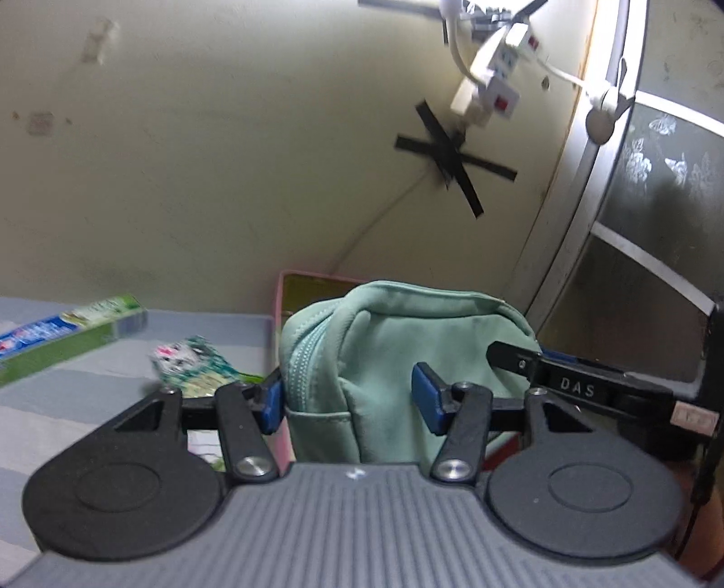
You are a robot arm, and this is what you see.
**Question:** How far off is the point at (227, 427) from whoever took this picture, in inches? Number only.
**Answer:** 3.0

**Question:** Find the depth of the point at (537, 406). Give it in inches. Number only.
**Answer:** 3.2

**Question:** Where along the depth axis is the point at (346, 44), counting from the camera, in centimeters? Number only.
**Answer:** 28.4

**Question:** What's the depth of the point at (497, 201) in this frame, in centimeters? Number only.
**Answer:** 48.5

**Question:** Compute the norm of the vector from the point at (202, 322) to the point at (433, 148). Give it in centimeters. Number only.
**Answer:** 35.3

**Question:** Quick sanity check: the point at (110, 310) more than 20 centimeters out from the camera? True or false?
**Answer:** true

